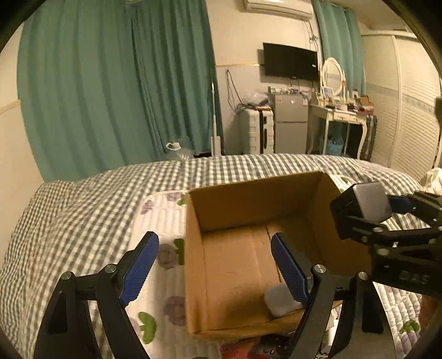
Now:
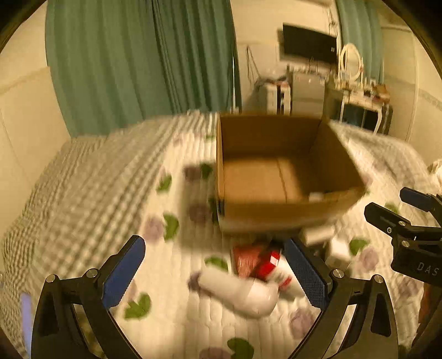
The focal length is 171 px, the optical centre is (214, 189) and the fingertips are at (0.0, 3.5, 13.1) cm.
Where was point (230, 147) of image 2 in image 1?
[208, 225]
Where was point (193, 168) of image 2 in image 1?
[167, 247]
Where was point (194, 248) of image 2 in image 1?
[177, 353]
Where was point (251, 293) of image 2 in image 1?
out of view
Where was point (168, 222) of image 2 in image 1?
[145, 325]
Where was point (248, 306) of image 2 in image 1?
out of view
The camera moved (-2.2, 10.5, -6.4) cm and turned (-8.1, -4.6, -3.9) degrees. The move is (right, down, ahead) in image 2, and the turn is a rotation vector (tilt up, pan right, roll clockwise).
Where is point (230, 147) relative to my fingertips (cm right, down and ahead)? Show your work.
Same point in image 1: (208, 225)
Lens distortion: small
Without the rotation = (208, 225) rotated by (8.1, 4.6, 3.9) degrees = (220, 200)
Shift in y = 200 - 147 = 53 px
Pixels from centre = 200 - 189 = 11 px
Depth = (focal length * move down - pixels from centre * move ahead) / shift = (171 * 10.5 - 11 * (-6.4)) / 53 = (1795.5 - (-70.4)) / 53 = 1865.9 / 53 = 35.2 cm
Right of the camera ~ 3.4 cm
Down from the camera ~ -8.8 cm
Offset = (right, down, depth) - fingertips = (3.4, -8.8, 35.2) - (0.0, 3.5, 13.1) = (3.4, -12.3, 22.1) cm
Between the fingers? no
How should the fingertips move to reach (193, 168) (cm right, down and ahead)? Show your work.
Same point in image 1: (167, 247)
Lens distortion: too large to triangulate
Depth ~ 36.2 cm
Right of the camera ~ -4.5 cm
Down from the camera ~ -4.6 cm
Offset = (right, down, depth) - fingertips = (-4.5, -4.6, 36.2) - (0.0, 3.5, 13.1) = (-4.5, -8.1, 23.1) cm
Between the fingers? no
